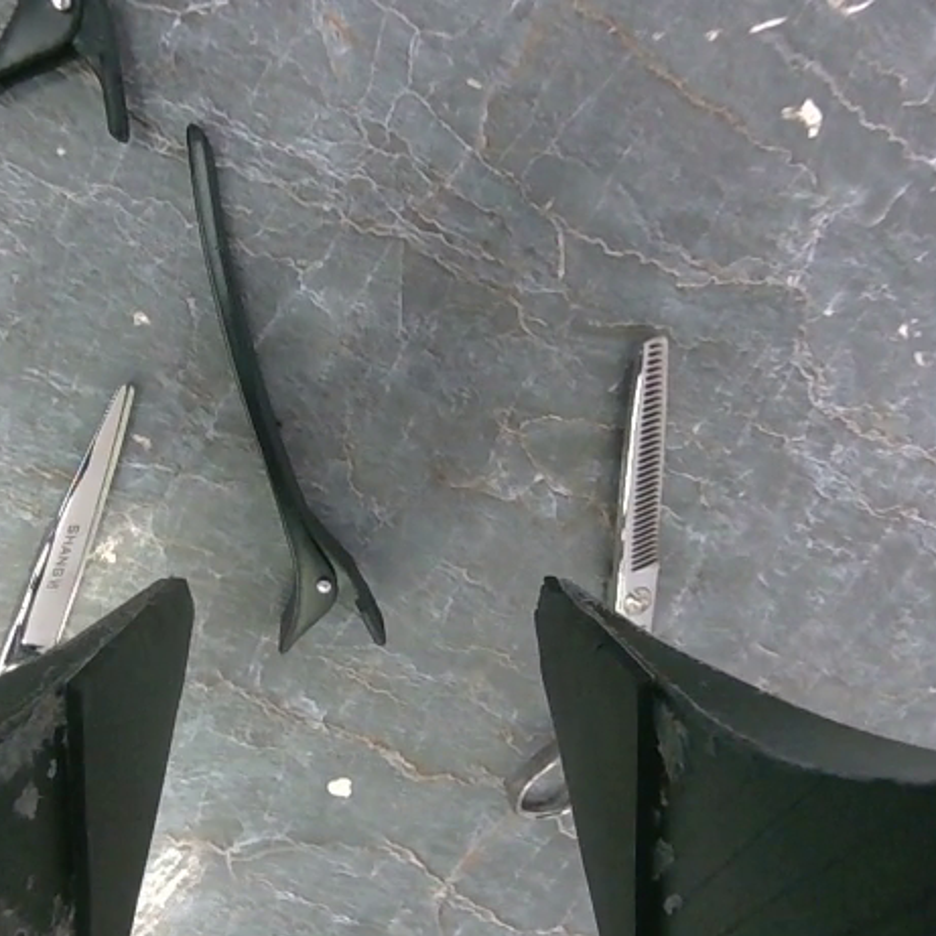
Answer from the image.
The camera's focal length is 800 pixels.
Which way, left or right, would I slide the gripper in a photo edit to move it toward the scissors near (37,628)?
Left
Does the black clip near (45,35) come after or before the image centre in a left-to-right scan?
Before
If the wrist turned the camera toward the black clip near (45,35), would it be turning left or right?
Left
